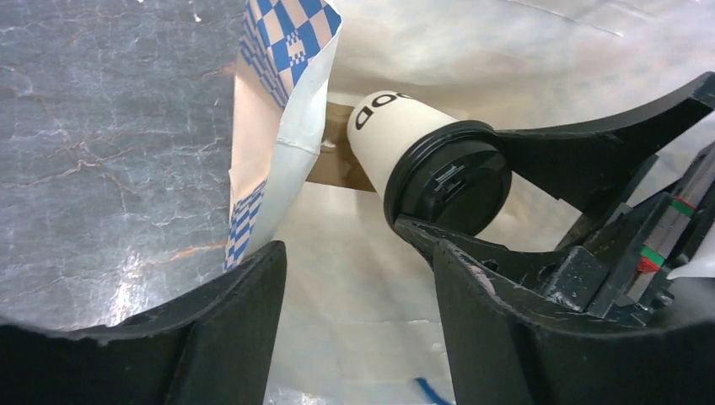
the black lid at pixel <450, 177> fingertip range	8.8 centimetres
